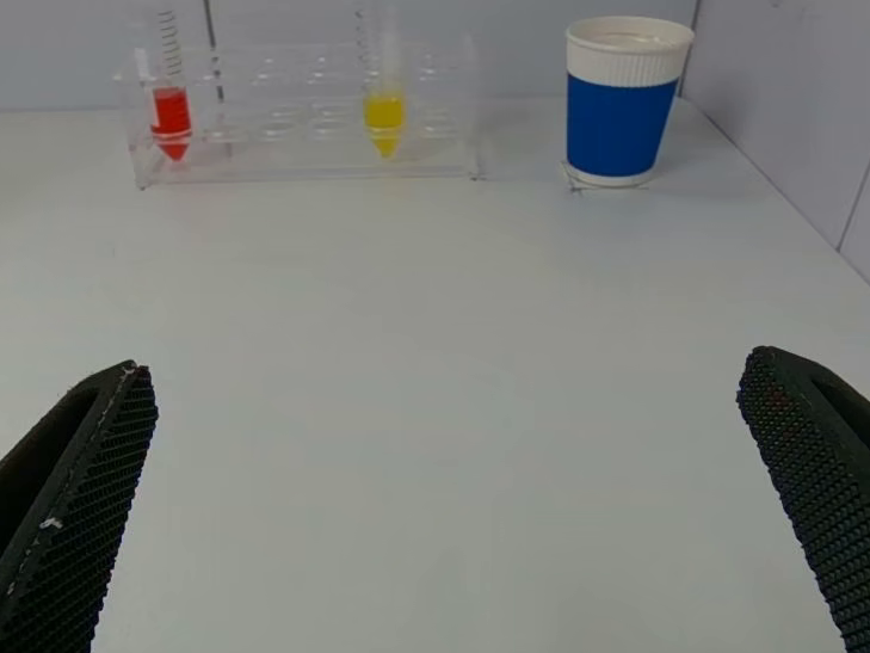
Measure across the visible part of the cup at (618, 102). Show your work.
Real size: about 6.3 cm
Edge pixels: (568, 102), (672, 102)
Size in pixels = 672 - 568 = 104 px
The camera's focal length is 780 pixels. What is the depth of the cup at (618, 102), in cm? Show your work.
Distance = focal length * real size / size in pixels = 780 * 6.3 / 104 = 47.2 cm
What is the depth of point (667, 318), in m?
0.393
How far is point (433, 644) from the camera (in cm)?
24.7
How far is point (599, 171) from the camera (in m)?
0.510
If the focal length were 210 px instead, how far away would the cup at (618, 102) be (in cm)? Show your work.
Distance = focal length * real size / size in pixels = 210 * 6.3 / 104 = 12.7 cm
